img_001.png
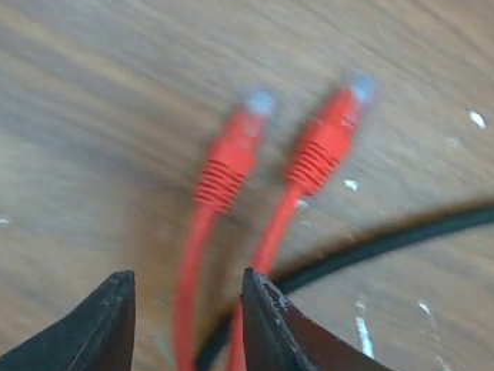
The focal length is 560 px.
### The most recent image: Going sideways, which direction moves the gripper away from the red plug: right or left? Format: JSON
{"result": "left"}

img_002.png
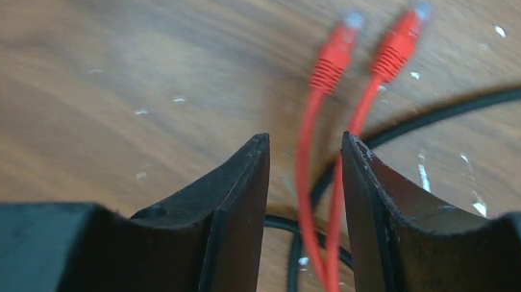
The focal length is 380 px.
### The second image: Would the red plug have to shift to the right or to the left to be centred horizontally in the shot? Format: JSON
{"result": "left"}

